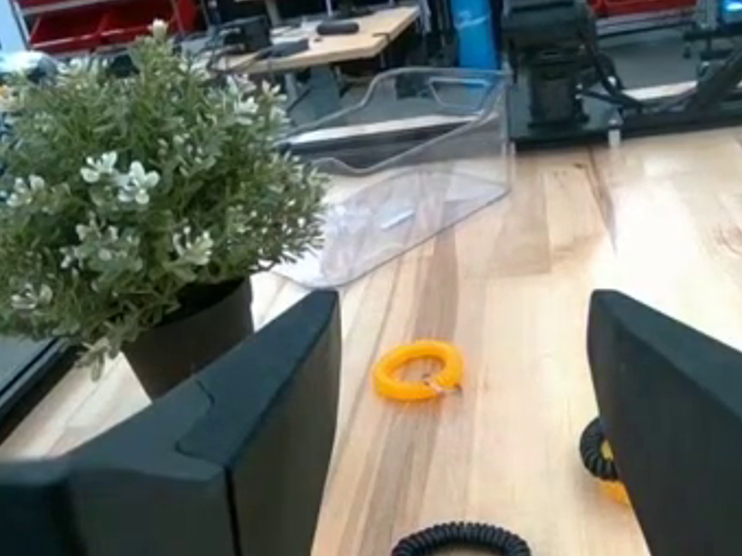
<question>Would you mind estimating how wide the orange keychain at pixel column 401, row 390 is? (Unit: cm) Leave out the unit.</question>
<answer>5.5</answer>
<question>Who's farther from the camera here, the orange keychain at pixel column 401, row 390 or the plant at pixel column 138, row 193?</question>
<answer>orange keychain</answer>
